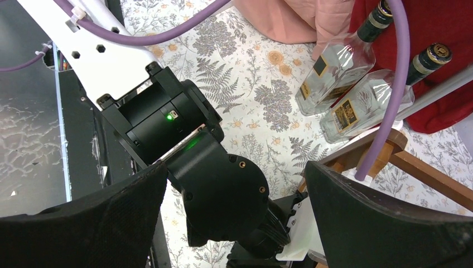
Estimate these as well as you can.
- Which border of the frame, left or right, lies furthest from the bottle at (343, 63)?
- Left.
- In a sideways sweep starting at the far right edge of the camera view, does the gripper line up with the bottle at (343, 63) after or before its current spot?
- Before.
